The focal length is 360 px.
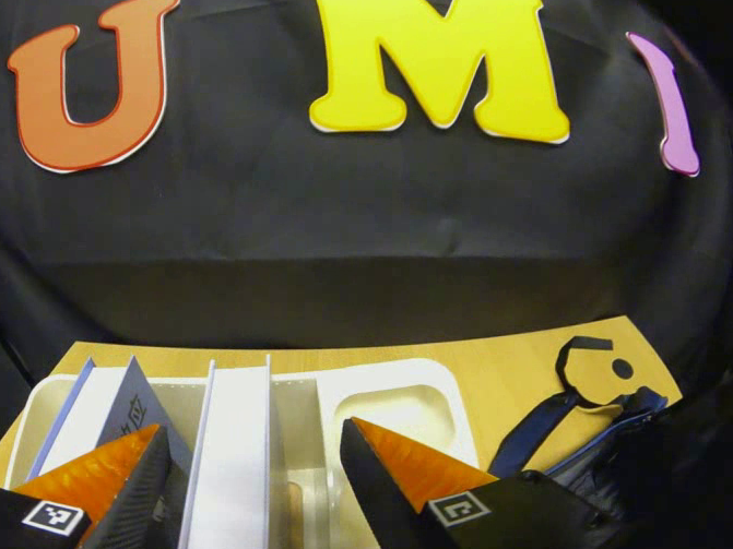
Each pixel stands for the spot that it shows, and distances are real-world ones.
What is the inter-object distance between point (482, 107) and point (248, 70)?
0.926ft

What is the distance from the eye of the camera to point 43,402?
6.66 inches

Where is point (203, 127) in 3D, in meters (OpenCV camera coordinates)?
(-0.178, -0.203, 0.342)

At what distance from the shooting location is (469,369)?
0.49m

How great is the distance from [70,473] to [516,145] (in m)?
0.51

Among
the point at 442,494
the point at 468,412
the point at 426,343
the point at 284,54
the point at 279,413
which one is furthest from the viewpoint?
the point at 426,343

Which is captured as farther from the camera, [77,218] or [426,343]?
[426,343]

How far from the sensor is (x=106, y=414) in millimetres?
124

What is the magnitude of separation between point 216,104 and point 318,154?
0.457 ft

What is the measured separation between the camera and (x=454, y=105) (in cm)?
36.5

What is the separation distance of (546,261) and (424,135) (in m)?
0.27

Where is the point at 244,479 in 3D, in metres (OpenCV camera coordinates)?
(-0.041, 0.093, 0.109)

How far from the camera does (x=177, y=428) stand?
0.22 metres

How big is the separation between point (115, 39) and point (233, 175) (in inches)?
11.08

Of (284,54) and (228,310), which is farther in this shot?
(228,310)

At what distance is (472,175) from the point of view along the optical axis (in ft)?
1.33

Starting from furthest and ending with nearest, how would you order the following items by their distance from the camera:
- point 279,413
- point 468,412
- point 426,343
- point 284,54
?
1. point 426,343
2. point 468,412
3. point 284,54
4. point 279,413

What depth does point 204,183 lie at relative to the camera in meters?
0.37

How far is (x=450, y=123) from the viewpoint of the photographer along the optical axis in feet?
1.24

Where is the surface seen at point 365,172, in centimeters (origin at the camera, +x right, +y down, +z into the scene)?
(0.4, -13.5, 39.6)

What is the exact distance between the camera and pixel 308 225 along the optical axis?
16.29 inches

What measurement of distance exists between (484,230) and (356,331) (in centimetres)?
24.3

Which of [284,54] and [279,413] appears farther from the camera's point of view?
[284,54]
